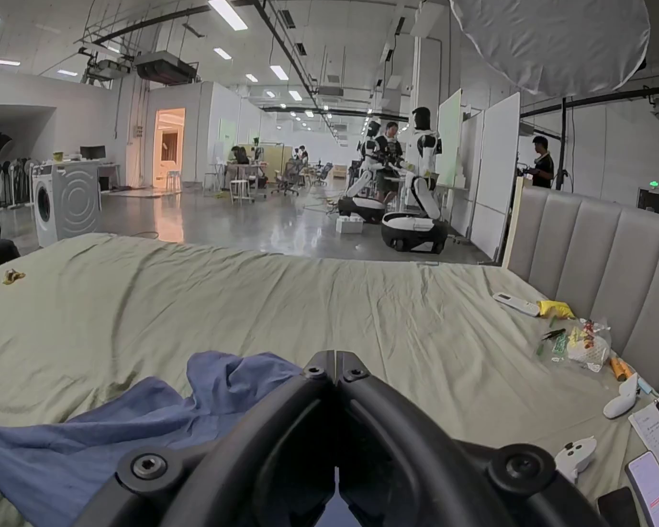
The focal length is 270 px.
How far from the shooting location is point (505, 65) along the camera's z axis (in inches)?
30.28

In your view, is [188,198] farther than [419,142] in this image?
Yes

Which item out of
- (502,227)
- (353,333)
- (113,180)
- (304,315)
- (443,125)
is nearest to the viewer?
(353,333)

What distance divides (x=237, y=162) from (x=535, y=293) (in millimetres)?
6304

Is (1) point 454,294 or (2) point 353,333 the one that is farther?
(1) point 454,294

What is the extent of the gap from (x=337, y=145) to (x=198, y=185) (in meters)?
3.849

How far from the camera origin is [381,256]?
264.2cm

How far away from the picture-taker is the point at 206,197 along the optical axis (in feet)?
17.791

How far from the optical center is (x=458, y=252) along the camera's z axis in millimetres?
2853

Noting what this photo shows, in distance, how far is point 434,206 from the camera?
275.2cm

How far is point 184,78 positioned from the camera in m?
5.414

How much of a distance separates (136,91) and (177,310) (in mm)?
8234

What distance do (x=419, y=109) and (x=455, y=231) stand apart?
1927 millimetres

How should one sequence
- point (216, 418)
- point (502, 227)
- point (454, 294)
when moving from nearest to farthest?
point (216, 418) → point (454, 294) → point (502, 227)

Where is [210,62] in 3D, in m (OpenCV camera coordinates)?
(-3.419, -5.504, 5.720)

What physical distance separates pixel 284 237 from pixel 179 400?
2923 mm

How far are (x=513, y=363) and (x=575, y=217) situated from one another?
1.659 feet

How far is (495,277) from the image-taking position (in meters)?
0.868

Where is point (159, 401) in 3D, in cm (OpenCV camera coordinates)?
(-24.2, 20.2, 31.1)

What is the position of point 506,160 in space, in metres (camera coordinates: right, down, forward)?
(1.765, -0.994, 2.188)

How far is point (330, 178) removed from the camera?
691.7 centimetres

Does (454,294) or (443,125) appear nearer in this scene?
(454,294)

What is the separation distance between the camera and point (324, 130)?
685.0 cm
